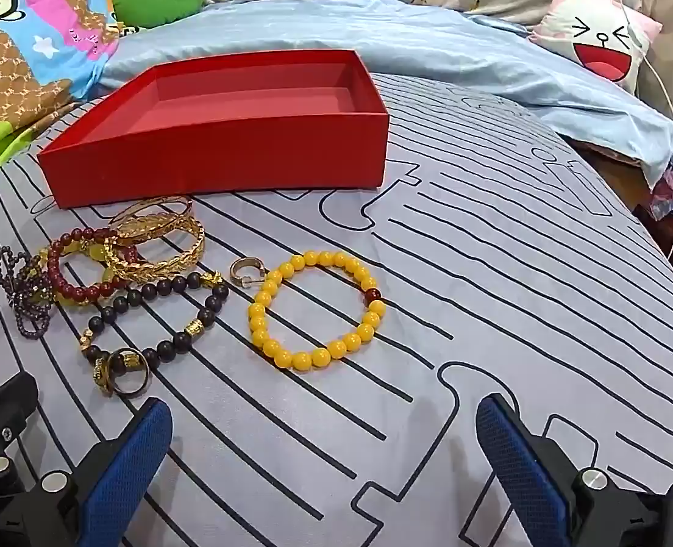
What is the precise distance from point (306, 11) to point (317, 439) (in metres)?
1.078

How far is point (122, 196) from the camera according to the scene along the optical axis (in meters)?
0.225

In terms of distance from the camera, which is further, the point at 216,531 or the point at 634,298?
the point at 634,298

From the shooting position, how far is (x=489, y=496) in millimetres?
107

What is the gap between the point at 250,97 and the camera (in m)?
0.376

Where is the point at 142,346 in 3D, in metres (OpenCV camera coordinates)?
(-0.086, 0.031, 0.150)

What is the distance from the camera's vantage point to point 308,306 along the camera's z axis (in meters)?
0.170

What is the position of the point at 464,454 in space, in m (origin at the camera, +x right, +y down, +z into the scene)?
(0.047, 0.064, 0.119)

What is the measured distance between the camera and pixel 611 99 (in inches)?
20.57

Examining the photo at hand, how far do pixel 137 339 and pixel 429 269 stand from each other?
0.145 m

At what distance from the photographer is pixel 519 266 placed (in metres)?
0.191

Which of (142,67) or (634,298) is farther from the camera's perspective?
(142,67)

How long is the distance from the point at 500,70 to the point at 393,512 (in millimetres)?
640

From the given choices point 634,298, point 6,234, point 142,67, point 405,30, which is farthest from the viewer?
point 405,30

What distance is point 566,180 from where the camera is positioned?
0.269 meters

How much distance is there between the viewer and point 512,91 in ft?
1.730

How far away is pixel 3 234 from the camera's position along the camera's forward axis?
0.210m

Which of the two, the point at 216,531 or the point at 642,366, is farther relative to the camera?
the point at 642,366

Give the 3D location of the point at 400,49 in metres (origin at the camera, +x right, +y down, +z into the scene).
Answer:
(0.103, -0.353, 0.513)

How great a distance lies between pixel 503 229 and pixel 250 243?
14.9 cm

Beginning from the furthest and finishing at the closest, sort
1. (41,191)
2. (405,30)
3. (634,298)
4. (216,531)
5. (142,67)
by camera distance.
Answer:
(405,30), (142,67), (41,191), (634,298), (216,531)

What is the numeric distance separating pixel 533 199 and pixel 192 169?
0.757ft

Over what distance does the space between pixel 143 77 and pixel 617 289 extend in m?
0.469
